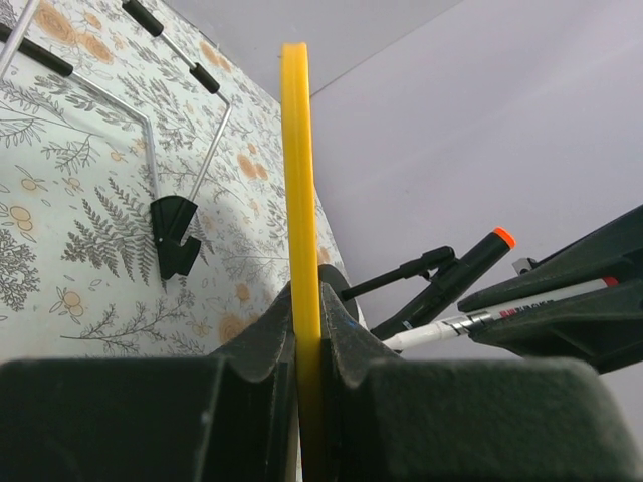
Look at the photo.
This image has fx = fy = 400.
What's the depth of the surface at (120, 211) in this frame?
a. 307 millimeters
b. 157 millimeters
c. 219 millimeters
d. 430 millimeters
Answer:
a
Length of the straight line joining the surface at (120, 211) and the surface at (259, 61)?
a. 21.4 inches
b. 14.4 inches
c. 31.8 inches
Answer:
a
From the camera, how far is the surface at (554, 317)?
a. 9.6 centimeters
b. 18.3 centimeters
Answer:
b
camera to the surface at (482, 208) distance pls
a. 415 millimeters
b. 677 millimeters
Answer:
b
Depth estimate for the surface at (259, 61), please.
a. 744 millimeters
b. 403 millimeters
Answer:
a
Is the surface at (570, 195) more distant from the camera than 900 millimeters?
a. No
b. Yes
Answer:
a
